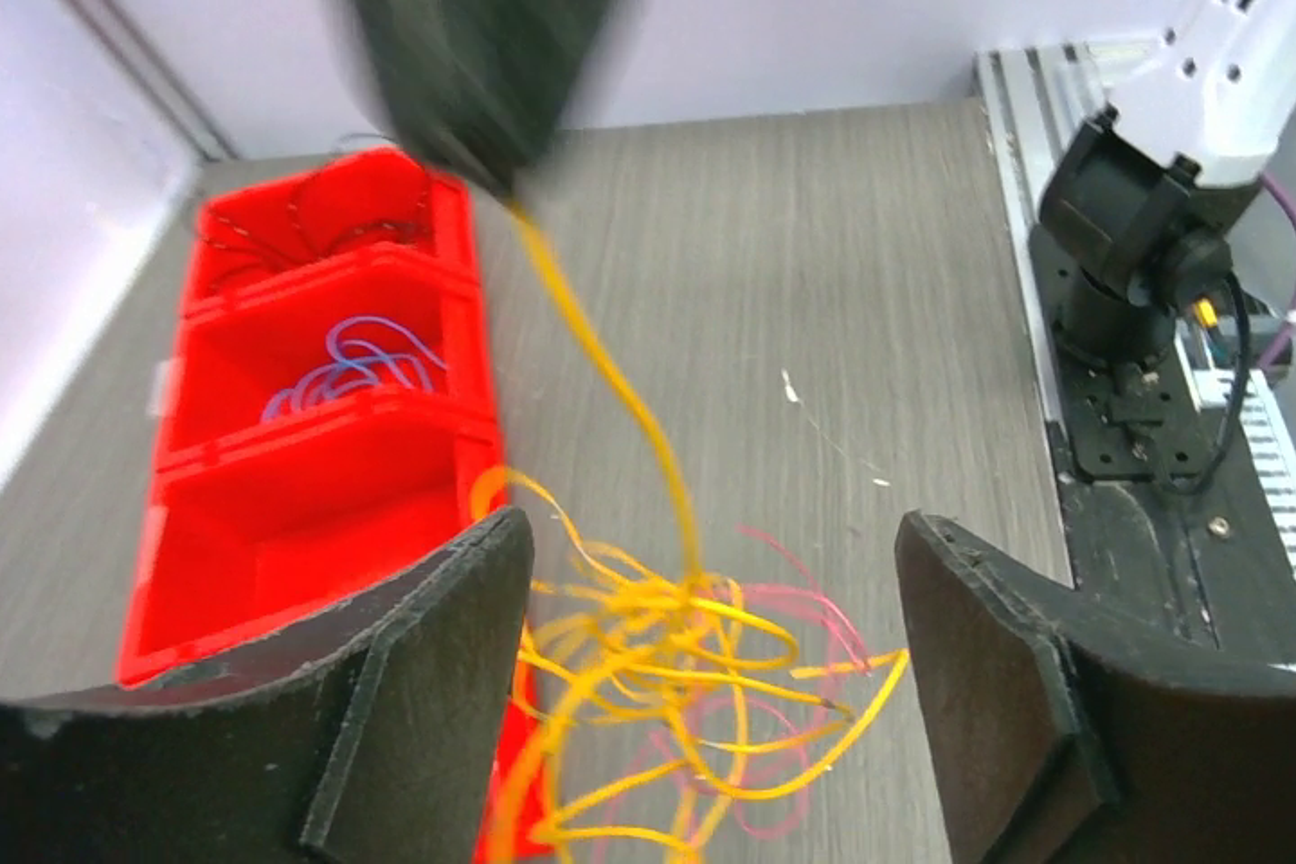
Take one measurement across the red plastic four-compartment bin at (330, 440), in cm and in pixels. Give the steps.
True size ≈ 20.2 cm
Edge pixels: (161, 401), (502, 456)
Size in the image = √((502 - 161)² + (456 - 401)²) = 345 px
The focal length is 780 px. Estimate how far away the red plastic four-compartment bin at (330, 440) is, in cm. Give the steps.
Depth = focal length × true size / size in the image = 780 × 20.2 / 345 = 45.7 cm
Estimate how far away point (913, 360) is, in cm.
49.6
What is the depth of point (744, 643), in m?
0.41
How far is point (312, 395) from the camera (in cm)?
52.9
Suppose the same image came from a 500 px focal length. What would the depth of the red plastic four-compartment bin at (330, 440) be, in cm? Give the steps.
Depth = focal length × true size / size in the image = 500 × 20.2 / 345 = 29.3 cm
